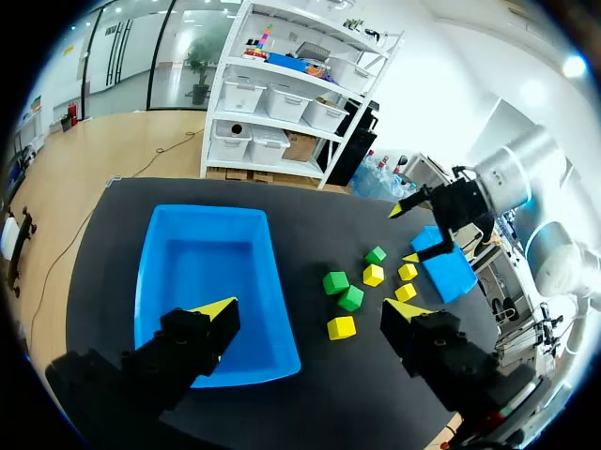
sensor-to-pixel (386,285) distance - 39 cm
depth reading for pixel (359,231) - 47 cm
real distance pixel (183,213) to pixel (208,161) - 132 cm
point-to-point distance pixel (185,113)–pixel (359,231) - 283 cm
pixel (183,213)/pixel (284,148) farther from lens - Pixel (284,148)
